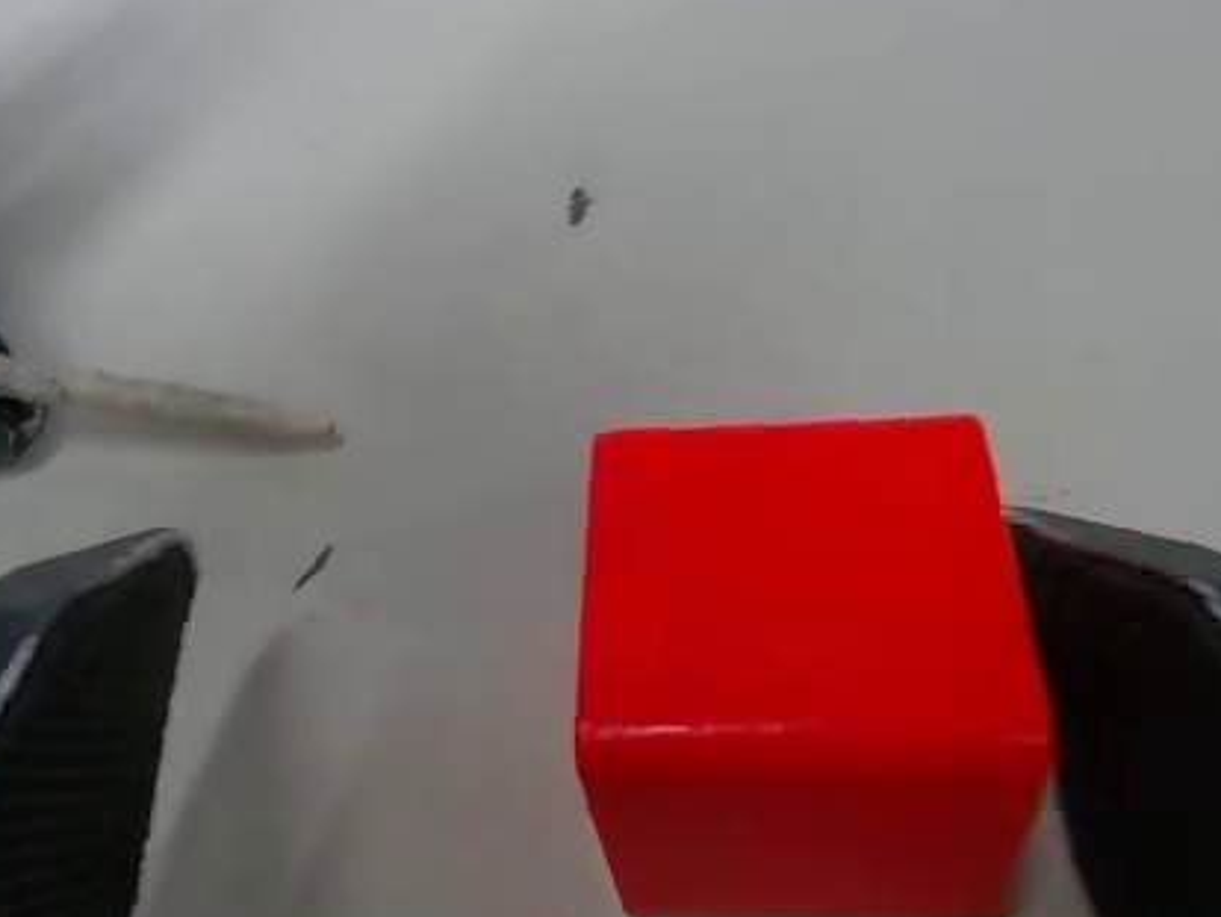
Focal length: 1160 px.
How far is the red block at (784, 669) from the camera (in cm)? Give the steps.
True span ≈ 2.9 cm
Opposite edges: (579, 669), (1042, 669)
Span in pixels = 1042 - 579 = 463 px
Depth = focal length × true span / span in pixels = 1160 × 2.9 / 463 = 7.3 cm
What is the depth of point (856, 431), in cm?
8.6
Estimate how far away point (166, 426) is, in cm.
13.8
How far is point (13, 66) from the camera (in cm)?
20.4
